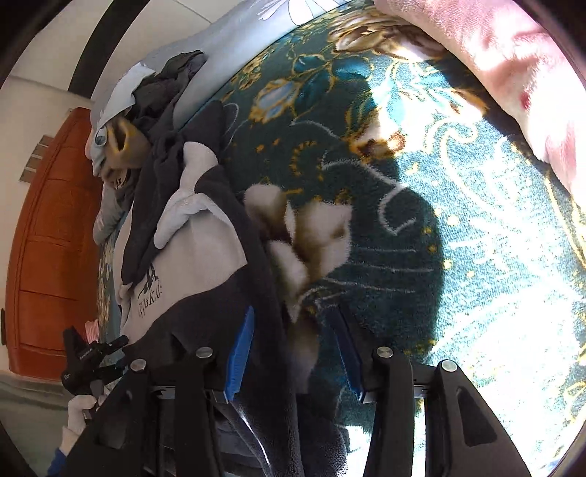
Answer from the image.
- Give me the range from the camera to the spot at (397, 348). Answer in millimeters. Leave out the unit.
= 92
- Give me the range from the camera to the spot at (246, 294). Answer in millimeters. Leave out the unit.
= 140
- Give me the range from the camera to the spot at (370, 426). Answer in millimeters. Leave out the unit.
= 87
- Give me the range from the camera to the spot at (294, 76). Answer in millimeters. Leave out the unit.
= 184
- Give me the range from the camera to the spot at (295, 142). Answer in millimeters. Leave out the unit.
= 159
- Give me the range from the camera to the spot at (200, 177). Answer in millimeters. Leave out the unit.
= 182
